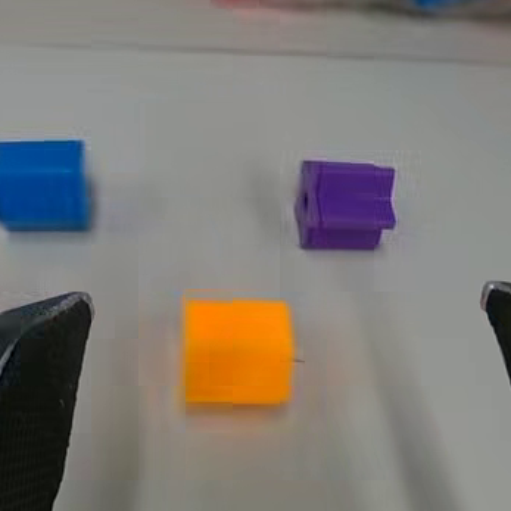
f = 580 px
Does the width of the yellow-orange block exceed 0.53 inches? (Y/N) Answer: Y
So how far away from us is the yellow-orange block in this picture? Round it. Say it as you would aloud. Answer: Six inches
